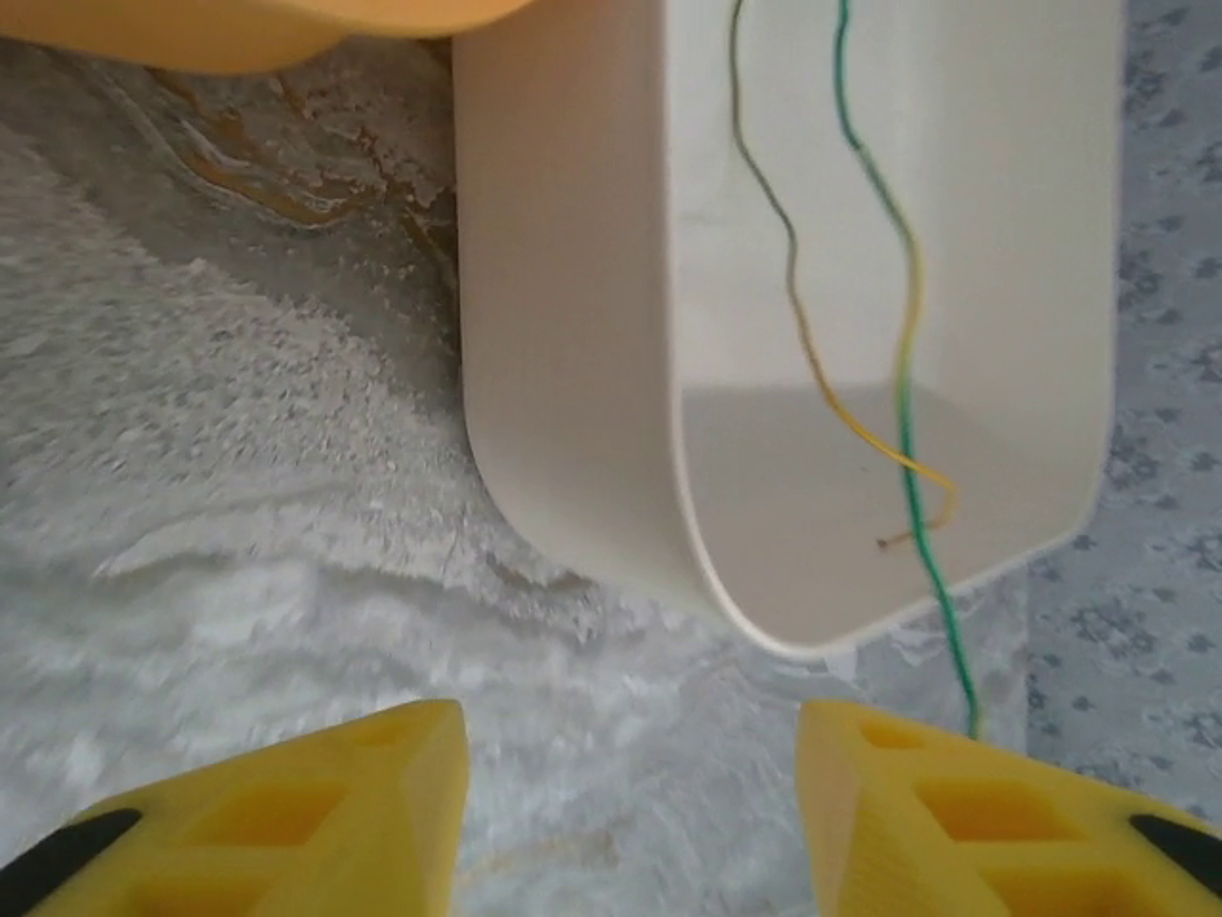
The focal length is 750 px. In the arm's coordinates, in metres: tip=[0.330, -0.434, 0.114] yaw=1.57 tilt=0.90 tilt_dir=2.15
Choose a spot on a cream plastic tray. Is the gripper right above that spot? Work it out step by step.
Cream plastic tray: pixel (659, 444)
Where the gripper would land: (319, 628)
Gap right in the image ≈ 0.021 m
Gap up in the image ≈ 0.037 m
Image right, in the arm's axes = (cos(yaw), sin(yaw)) = (cos(1.57), sin(1.57)) = (0.001, 1.000)
Image up, in the arm's axes = (-sin(yaw), cos(yaw)) = (-1.000, 0.001)
Move = gap right · image right + gap up · image up = 0.021 · (0.001, 1.000) + 0.037 · (-1.000, 0.001) = (-0.037, 0.021) m
New position = tip + move = (0.330, -0.434) + (-0.037, 0.021) = (0.293, -0.413) m
Length of the move = √((-0.037)² + 0.021²) = 0.043 m
Lined up (within 0.02 m)? 0.043 ≥ 0.02, so no
